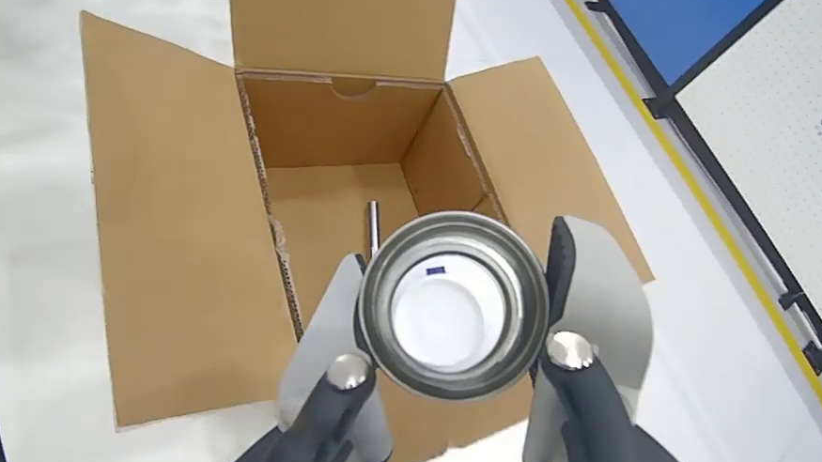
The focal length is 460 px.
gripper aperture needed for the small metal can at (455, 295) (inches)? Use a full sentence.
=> In reality, the small metal can at (455, 295) is 1.6 inches wide.
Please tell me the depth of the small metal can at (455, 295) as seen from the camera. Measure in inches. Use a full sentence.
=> The depth at the small metal can at (455, 295) is 3.9 inches.
